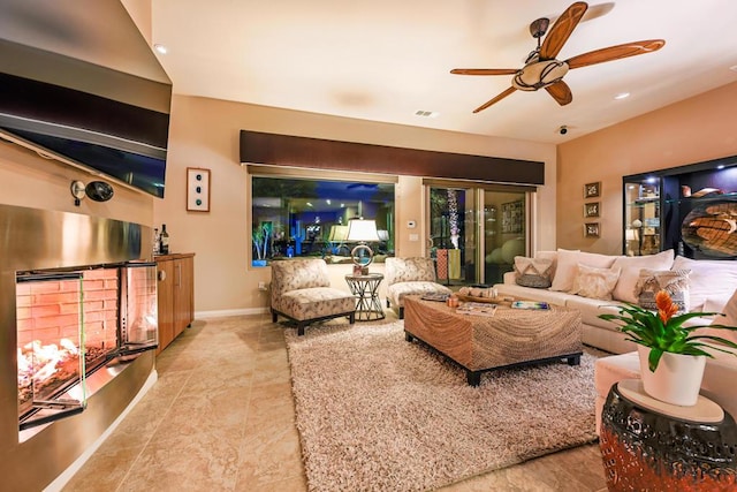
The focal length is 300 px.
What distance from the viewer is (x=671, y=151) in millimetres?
3969

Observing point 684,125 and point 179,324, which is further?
point 684,125

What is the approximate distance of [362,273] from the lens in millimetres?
3912

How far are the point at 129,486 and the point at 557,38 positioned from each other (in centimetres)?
351

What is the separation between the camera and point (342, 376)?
2.21 metres

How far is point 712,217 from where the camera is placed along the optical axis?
3605 mm

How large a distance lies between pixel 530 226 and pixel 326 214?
3807 millimetres

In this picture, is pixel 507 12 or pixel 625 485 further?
pixel 507 12

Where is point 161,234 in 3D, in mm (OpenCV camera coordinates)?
(-2339, -130, 3428)

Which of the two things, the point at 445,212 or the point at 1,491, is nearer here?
the point at 1,491

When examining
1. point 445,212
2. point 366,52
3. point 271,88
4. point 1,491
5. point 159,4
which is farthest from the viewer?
point 445,212

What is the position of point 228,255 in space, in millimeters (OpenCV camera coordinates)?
(-1867, 123, 4043)

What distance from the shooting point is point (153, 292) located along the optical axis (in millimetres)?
2043

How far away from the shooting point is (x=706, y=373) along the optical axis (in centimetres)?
110

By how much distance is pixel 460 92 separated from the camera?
12.1 feet

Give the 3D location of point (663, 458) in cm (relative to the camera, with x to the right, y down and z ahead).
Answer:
(88, 63, 91)

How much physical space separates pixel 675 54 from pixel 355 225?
3.62 meters

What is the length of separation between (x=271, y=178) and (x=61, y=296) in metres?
3.19

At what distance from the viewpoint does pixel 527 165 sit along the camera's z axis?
17.7 ft

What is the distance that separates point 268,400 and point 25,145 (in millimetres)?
1699

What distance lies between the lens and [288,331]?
3324 millimetres

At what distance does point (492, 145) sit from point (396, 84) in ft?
8.42

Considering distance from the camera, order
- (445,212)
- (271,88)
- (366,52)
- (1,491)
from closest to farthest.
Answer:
(1,491)
(366,52)
(271,88)
(445,212)
